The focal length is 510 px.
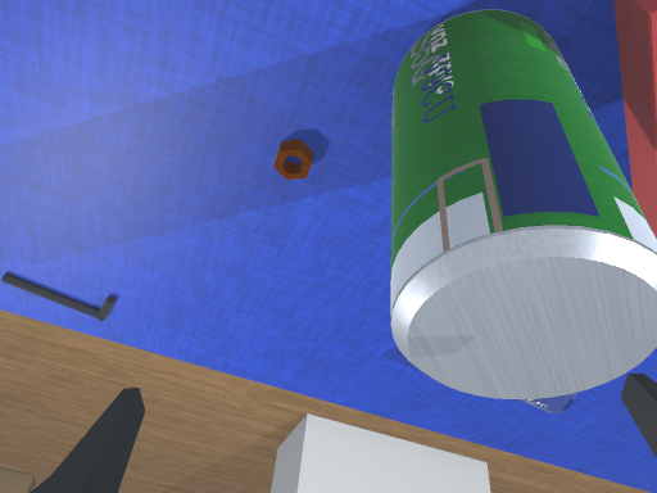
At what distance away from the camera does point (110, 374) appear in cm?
171.0

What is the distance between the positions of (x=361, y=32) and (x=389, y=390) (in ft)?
0.90

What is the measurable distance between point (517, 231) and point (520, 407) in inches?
12.88

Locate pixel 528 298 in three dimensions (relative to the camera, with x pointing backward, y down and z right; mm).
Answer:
(-111, 11, 44)

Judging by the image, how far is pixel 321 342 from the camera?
1.139 ft

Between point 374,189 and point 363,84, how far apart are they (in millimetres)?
56

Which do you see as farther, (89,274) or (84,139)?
(89,274)

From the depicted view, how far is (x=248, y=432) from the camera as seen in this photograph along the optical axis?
1.94 metres

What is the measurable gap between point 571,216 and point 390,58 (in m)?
0.12

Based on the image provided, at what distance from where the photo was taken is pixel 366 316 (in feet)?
1.06

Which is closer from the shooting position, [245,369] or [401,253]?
[401,253]

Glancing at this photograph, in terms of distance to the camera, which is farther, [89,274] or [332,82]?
[89,274]

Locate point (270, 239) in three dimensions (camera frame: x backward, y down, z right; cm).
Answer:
(-28.0, -0.4, -3.2)

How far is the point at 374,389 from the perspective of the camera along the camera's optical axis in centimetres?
38.6

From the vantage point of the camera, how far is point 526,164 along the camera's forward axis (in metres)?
0.12

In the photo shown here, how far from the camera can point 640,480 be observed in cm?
45.8

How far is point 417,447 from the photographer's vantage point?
1.85 m

